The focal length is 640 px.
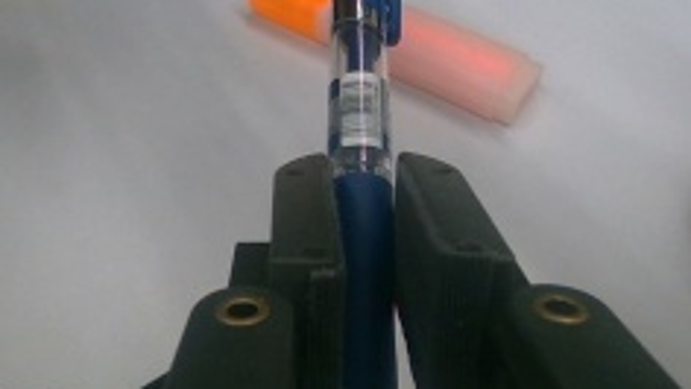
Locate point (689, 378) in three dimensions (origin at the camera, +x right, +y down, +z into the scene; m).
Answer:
(0.086, 0.046, 0.168)

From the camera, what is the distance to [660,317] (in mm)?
178

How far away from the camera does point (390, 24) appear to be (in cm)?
13.1

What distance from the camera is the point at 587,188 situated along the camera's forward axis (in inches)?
8.02

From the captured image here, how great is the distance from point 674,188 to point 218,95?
0.154 metres

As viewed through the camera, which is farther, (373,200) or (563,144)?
(563,144)

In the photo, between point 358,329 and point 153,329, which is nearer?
point 358,329

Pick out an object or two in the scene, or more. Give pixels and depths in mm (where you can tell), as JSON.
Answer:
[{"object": "blue pen", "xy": [361, 36], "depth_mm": 107}, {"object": "highlighter", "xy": [405, 42]}]

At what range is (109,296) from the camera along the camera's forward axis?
0.183 m

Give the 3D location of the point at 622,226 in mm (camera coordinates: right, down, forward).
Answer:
(81, 9, 195)

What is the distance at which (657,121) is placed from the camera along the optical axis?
0.719 feet

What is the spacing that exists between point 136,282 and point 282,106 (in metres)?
0.081

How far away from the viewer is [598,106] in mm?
224

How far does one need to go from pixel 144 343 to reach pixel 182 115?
3.37 inches

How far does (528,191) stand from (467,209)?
0.125 meters

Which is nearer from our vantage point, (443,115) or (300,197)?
(300,197)

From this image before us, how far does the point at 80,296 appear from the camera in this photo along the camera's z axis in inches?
7.19

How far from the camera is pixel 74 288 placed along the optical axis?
18.4 centimetres
